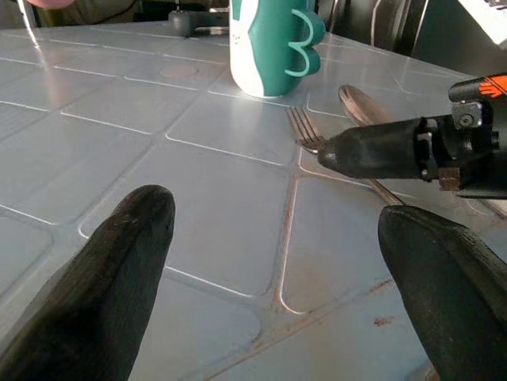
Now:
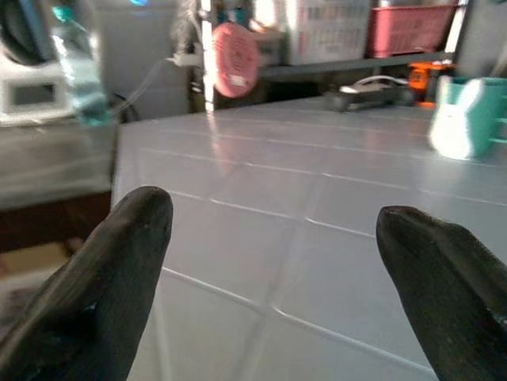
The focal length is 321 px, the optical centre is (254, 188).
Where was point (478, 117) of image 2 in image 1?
[264, 41]
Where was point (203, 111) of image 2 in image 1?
[22, 27]
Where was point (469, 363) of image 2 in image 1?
on the gripper
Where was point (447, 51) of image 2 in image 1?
out of view
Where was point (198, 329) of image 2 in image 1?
out of view
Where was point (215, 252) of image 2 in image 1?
out of view
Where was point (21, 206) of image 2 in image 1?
out of view
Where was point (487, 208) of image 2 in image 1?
[221, 163]
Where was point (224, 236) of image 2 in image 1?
out of view
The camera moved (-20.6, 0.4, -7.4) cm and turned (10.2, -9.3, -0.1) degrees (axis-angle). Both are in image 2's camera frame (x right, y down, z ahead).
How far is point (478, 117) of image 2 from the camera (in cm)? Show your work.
Same point in image 1: (264, 41)
Lens distortion: small
Without the rotation = (264, 41) rotated by (-10.2, 9.3, 0.1) degrees = (315, 104)
Parallax in x = 315 − 478 = -163 px
Pixels from centre = 315 − 254 = 61 px
Depth = (focal length × move right − pixels from centre × move ahead) ÷ parallax = (321 × (-20.6) − 61 × (-7.4)) ÷ (-163) = (-6612.6 − (-451.4)) ÷ (-163) = -6161.2 ÷ (-163) = 37.8 cm
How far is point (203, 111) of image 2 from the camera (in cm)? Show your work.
Same point in image 1: (22, 27)
Lens distortion: small
Without the rotation = (22, 27) rotated by (-10.2, 9.3, 0.1) degrees = (105, 104)
Parallax in x = 105 − 203 = -98 px
Pixels from centre = 105 − 254 = -149 px
Depth = (focal length × move right − pixels from centre × move ahead) ÷ parallax = (321 × (-20.6) − (-149) × (-7.4)) ÷ (-98) = (-6612.6 − 1102.6) ÷ (-98) = -7715.2 ÷ (-98) = 78.7 cm
